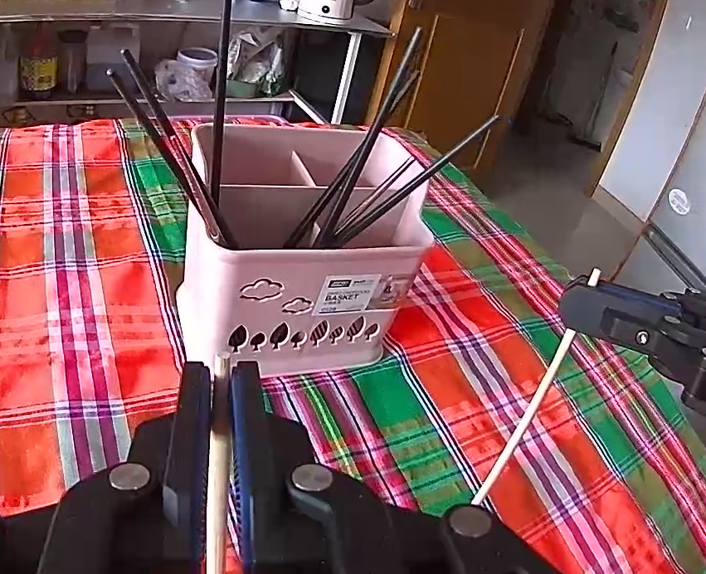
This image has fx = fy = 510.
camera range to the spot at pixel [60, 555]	5 centimetres
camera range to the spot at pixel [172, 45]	141 centimetres
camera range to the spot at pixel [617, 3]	310 centimetres
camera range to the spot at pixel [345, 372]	37 centimetres
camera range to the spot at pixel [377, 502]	8 centimetres
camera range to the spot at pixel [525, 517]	32 centimetres
